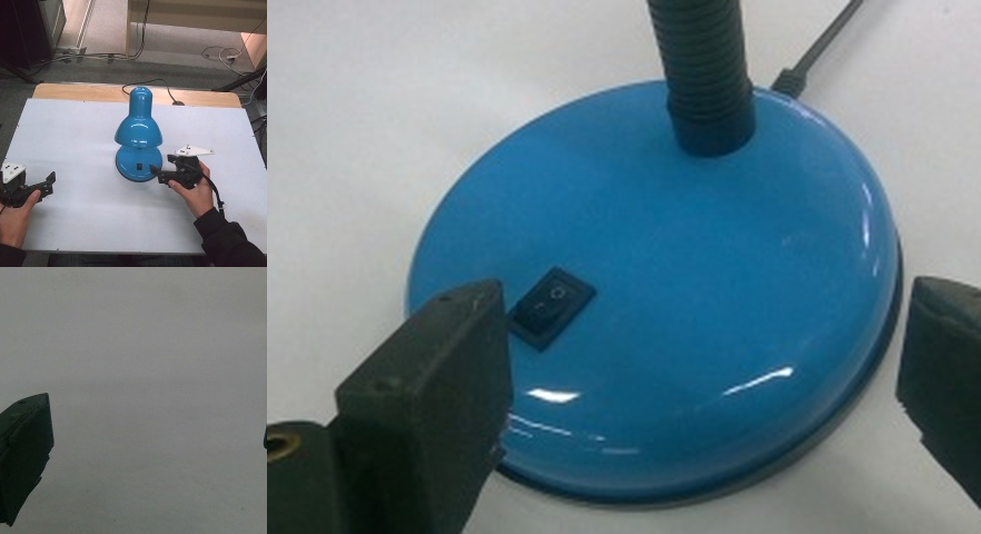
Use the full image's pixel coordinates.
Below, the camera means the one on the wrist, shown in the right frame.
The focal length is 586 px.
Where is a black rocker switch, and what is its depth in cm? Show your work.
Position in the image: (550, 307)
Edge pixels: (519, 337), (577, 279)
Size in pixels = sqrt((577 - 519)^2 + (337 - 279)^2) = 82 px
Actual size: about 2.1 cm
Distance from the camera = focal length * actual size / size in pixels = 586 * 2.1 / 82 = 15.0 cm
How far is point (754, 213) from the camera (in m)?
0.15
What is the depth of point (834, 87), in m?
0.21
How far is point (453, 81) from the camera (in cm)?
26.0
